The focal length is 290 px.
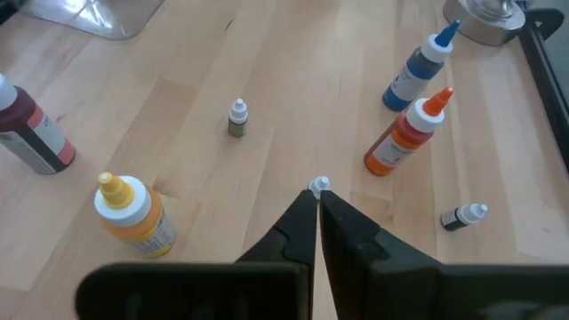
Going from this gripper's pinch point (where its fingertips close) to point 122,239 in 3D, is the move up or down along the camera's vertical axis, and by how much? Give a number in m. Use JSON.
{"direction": "down", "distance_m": 0.032}

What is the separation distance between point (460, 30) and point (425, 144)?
275 mm

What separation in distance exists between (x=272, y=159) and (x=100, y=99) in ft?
0.62

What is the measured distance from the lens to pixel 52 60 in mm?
310

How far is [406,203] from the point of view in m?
0.31

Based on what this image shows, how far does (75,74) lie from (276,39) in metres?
0.24

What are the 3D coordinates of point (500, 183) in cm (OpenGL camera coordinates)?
(25.8, -3.0, -34.3)

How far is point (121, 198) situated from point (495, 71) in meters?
0.54

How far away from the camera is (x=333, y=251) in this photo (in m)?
0.08

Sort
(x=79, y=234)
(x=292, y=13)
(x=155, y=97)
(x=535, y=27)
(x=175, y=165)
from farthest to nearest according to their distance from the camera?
(x=535, y=27) → (x=292, y=13) → (x=155, y=97) → (x=175, y=165) → (x=79, y=234)

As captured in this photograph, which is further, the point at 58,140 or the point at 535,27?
the point at 535,27

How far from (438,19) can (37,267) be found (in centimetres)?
62.9

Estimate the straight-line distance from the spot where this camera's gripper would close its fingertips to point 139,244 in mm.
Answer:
138

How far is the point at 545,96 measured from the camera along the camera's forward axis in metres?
0.43

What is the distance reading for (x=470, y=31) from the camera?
48.2cm

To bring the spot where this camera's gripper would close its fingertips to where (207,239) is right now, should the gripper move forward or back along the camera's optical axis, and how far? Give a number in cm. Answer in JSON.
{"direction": "forward", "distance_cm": 14.1}

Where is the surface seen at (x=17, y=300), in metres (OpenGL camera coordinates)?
(-0.190, -0.101, -0.205)

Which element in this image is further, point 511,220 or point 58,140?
point 511,220

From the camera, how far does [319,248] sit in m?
0.26

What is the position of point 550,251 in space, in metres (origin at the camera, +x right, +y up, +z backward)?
(0.287, -0.100, -0.309)

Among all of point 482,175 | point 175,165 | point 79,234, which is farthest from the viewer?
point 482,175

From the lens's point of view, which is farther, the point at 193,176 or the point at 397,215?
the point at 397,215

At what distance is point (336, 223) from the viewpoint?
8.0 cm

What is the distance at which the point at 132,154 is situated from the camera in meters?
0.28

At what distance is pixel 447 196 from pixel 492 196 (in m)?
0.06

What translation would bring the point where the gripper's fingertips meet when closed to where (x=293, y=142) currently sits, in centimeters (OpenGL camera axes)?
(0.0, 3.6, -20.8)

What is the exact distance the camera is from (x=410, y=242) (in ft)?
0.94
